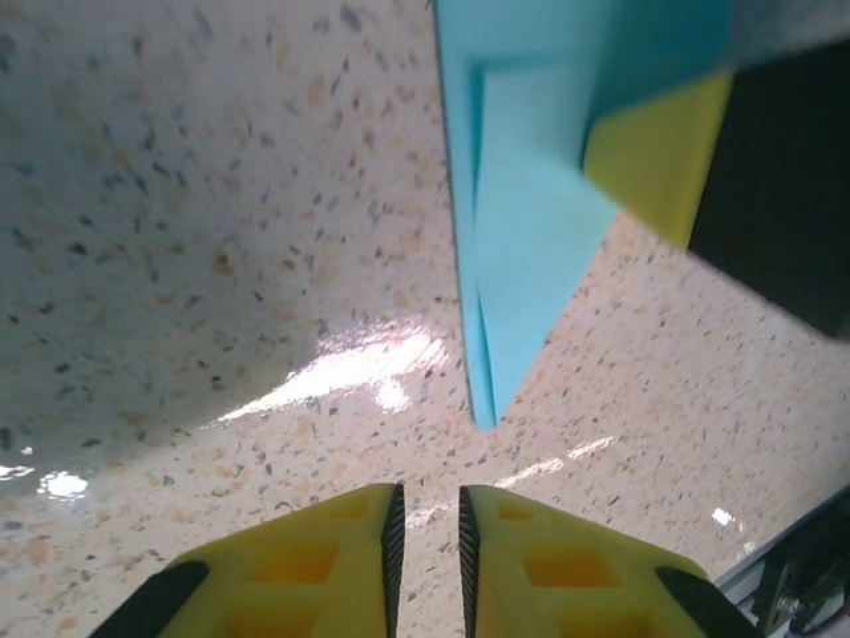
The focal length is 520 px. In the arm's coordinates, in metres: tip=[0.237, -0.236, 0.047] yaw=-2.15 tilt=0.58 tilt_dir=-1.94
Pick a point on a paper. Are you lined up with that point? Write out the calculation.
Paper: at (533, 67)
Going straight down, the gripper lands at: (347, 415)
Offset right in the picture ≈ 0.051 m
Offset up in the picture ≈ 0.077 m
Picture right, in the arm's axes = (cos(yaw), sin(yaw)) = (cos(-2.15), sin(-2.15)) = (-0.547, -0.837)
Picture up, in the arm's axes = (-sin(yaw), cos(yaw)) = (0.837, -0.547)
Move = offset right × picture right + offset up × picture up = 0.051 × (-0.547, -0.837) + 0.077 × (0.837, -0.547) = (0.037, -0.085) m
New position = tip + move = (0.237, -0.236) + (0.037, -0.085) = (0.274, -0.321) m
Length of the move = √(0.037² + (-0.085)²) = 0.093 m
Lined up (within 0.02 m)? 0.093 ≥ 0.02, so no
